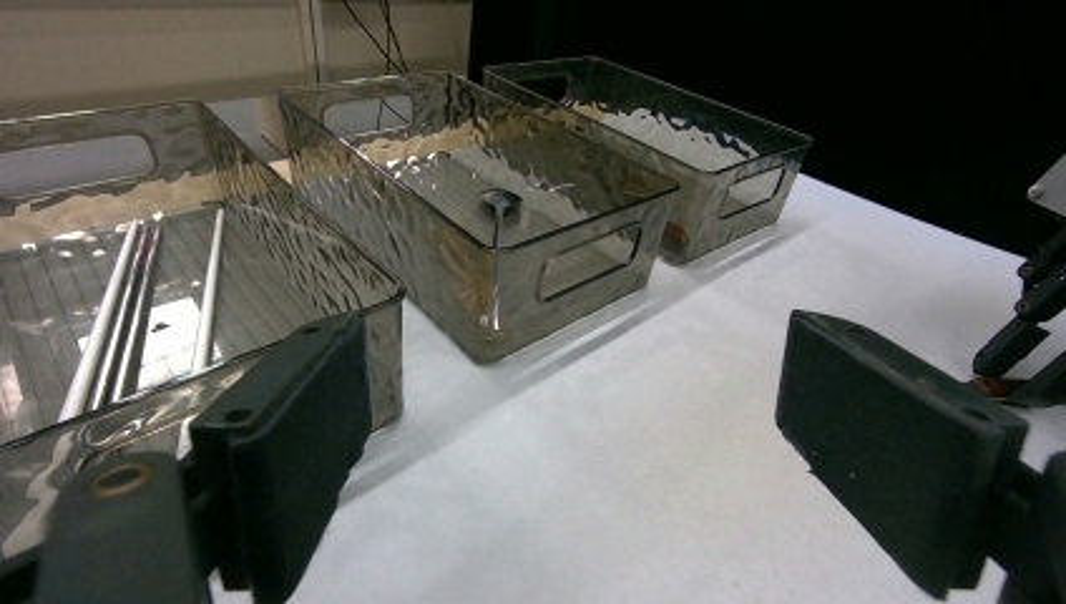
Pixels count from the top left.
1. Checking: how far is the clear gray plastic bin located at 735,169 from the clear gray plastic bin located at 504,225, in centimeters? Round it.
17
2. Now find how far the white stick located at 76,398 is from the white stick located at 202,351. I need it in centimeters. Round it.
5
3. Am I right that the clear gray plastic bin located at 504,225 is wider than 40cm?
Nope
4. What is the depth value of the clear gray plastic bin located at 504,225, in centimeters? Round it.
42
